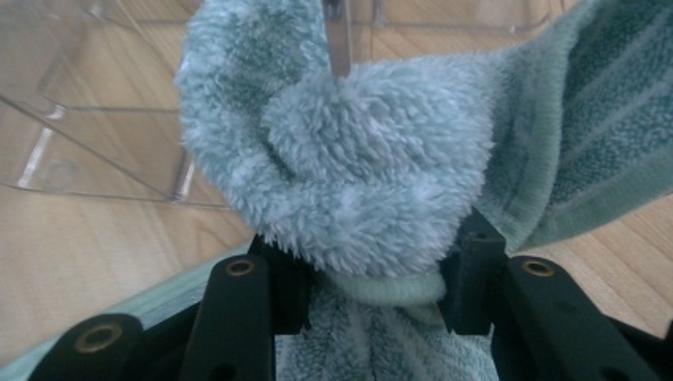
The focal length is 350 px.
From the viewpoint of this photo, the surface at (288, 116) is 8.1 centimeters away.
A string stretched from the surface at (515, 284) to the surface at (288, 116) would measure 5.9 centimeters.
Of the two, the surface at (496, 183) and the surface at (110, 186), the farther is the surface at (110, 186).
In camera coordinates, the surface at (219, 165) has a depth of 7.9 centimeters.
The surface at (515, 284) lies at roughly 6.5 centimeters from the camera.
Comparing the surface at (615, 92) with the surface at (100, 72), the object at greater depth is the surface at (100, 72).
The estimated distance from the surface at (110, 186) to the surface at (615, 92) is 19.0 centimeters.
